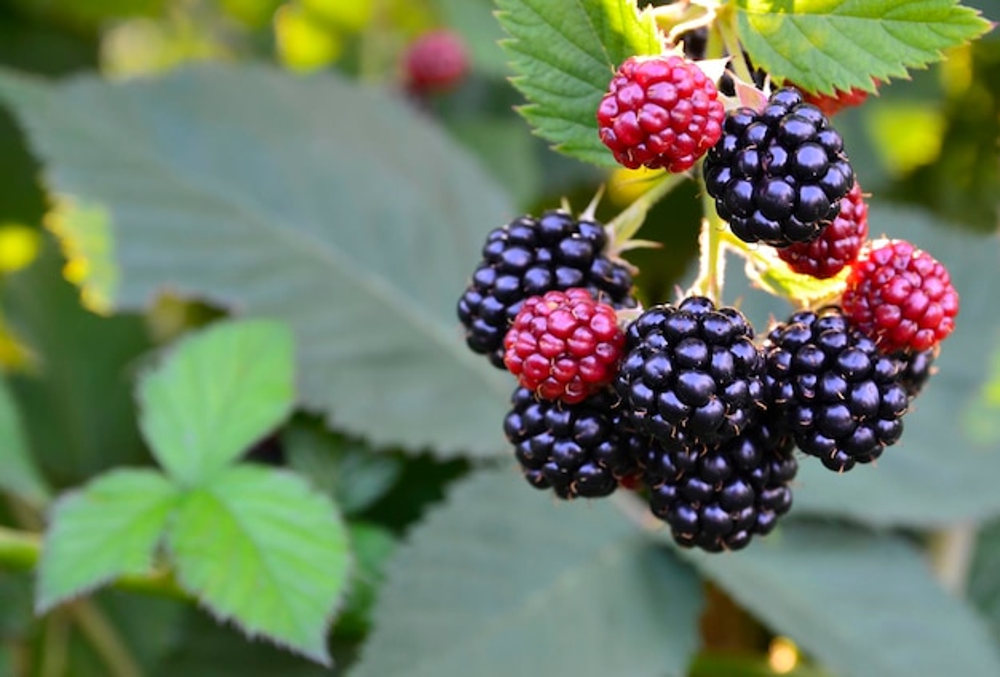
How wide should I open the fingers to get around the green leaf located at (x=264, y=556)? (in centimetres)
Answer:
Approximately 2.9 centimetres.
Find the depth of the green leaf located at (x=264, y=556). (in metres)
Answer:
Depth: 0.293 metres.
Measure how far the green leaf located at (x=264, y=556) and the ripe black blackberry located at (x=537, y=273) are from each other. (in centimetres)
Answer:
Straight line: 8.5 centimetres.
